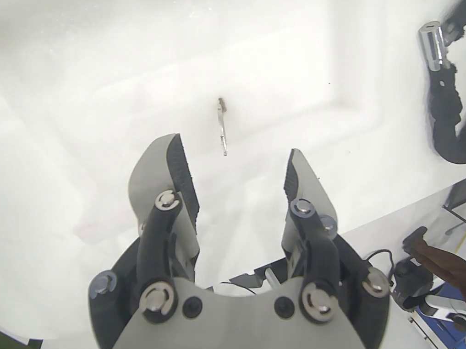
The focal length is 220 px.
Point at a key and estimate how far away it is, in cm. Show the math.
Location: (222, 124)
Edges: (221, 97), (222, 151)
Apparent size = sqrt((222 - 221)^2 + (151 - 97)^2) = 54 px
True size: about 4.9 cm
Depth = focal length * true size / apparent size = 220 * 4.9 / 54 = 20.0 cm
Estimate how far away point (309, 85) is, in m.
0.201
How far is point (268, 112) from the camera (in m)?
0.201
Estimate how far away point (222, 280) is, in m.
0.295
